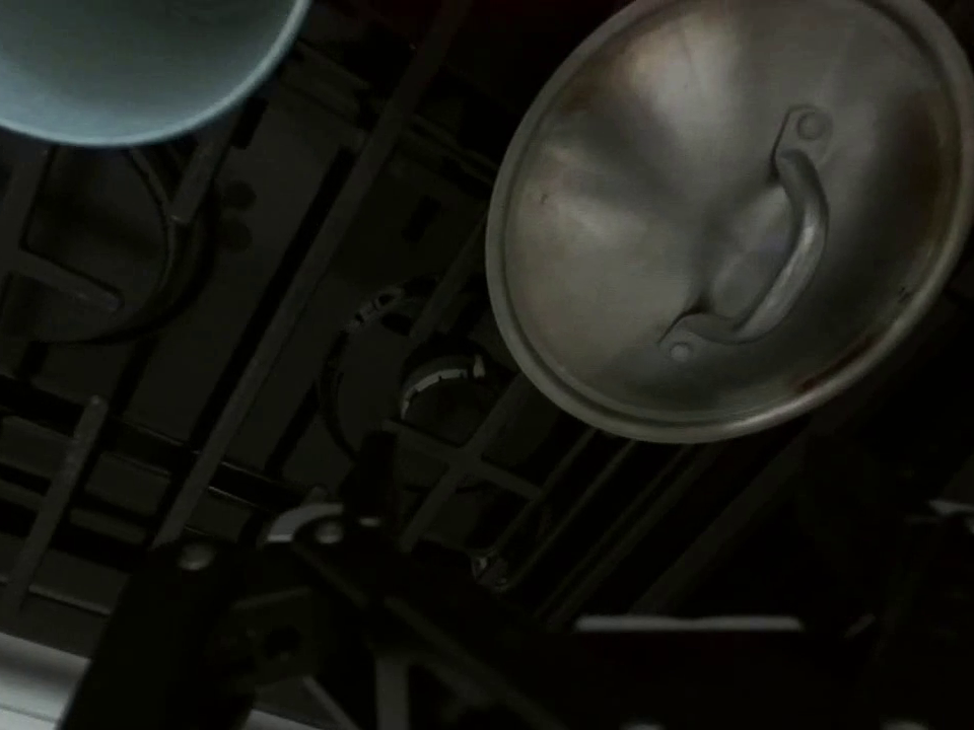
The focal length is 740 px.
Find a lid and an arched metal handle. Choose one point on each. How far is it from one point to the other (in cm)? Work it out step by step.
Lid: pixel (739, 186), depth ≈ 28.3 cm
Arched metal handle: pixel (803, 138), depth ≈ 27.3 cm
Offset in the image plane ≈ 2.5 cm
Depth offset = 28.3 - 27.3 = 1.0 cm
Total distance = √(offset in the image plane² + depth offset²) = √(2.5² + 1.0²) = 2.7 cm
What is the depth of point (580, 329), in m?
0.315
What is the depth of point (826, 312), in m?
0.318
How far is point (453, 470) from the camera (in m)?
0.364
